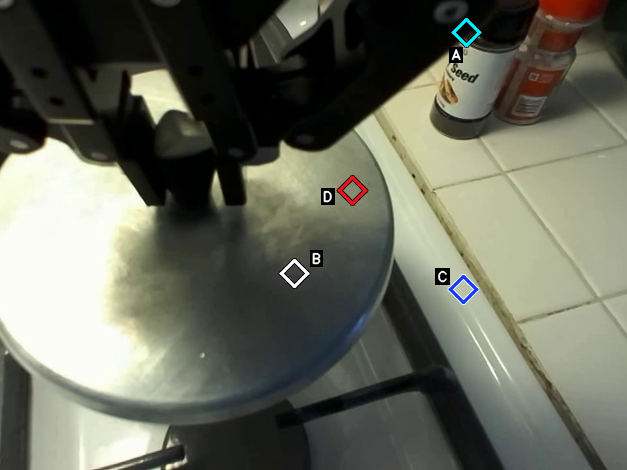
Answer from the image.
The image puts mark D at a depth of 0.175 m.
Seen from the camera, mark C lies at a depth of 0.320 m.
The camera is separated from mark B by 0.155 m.
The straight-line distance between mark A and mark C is 0.252 m.
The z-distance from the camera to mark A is 0.089 m.
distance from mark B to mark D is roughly 0.040 m
